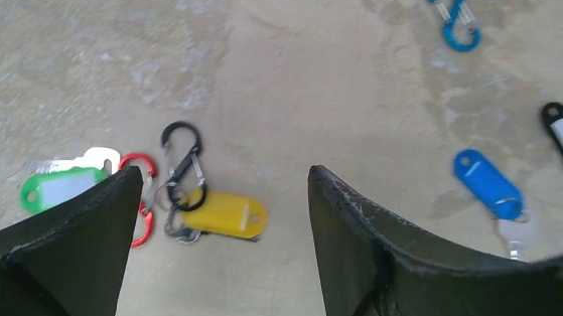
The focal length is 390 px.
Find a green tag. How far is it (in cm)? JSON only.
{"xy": [44, 190], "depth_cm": 21.5}
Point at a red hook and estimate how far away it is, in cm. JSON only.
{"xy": [134, 156], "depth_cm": 22.0}
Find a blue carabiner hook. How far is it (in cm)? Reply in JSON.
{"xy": [460, 10], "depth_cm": 25.8}
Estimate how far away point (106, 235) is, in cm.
10.8
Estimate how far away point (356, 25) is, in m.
0.251
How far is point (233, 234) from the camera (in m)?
0.217
